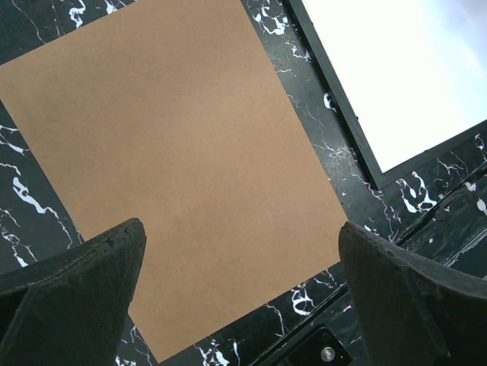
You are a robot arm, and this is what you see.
Would the gripper have to move left or right to meet the brown board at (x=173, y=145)?
left
How far does the hand have to reach forward to get level with the brown board?
approximately 21.3 centimetres
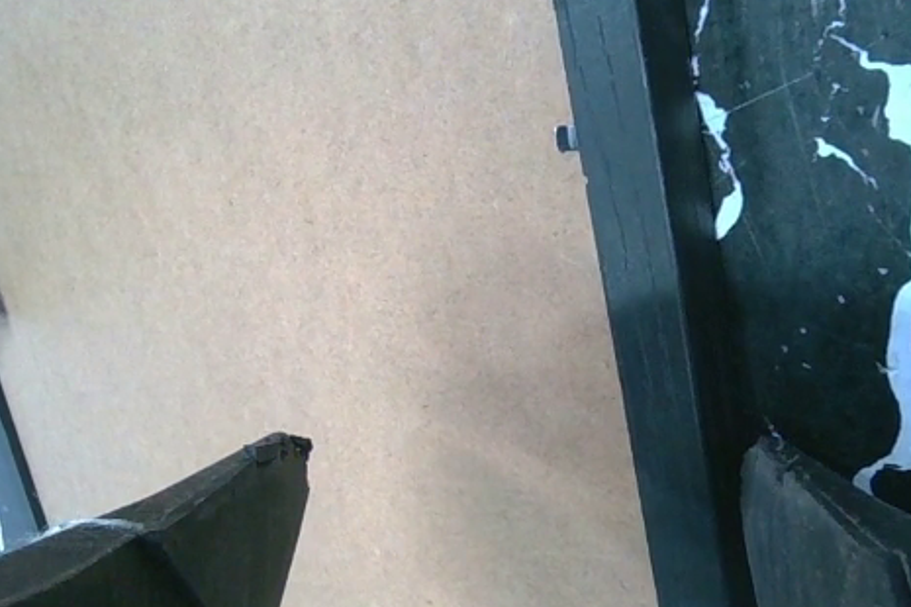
Would the gripper have to move left or right to meet the board at (x=220, y=171)?
left
How far does the hand have to reach forward to get level with the board at (x=220, y=171)?
approximately 8.8 centimetres
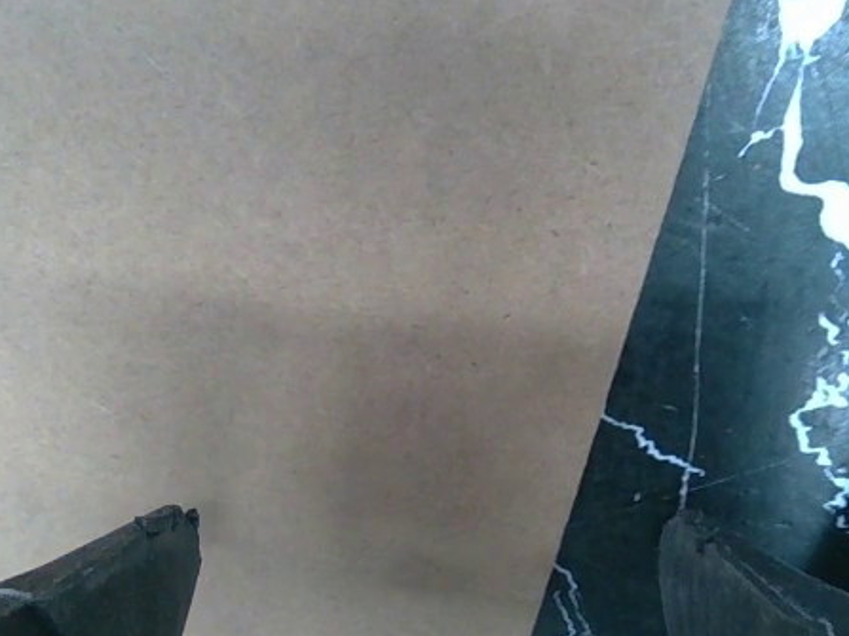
Would the gripper have to move left or right to meet the board at (x=133, y=253)?
left
How far does the hand have to reach forward to get level with the board at (x=133, y=253)?
approximately 3.8 centimetres
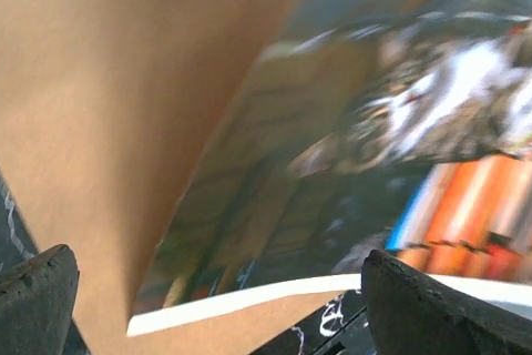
Would the gripper have to move left or right to meet the board at (x=96, y=94)?
left
How far does the hand have to reach forward to get level with the board at (x=96, y=94)?
approximately 11.3 centimetres
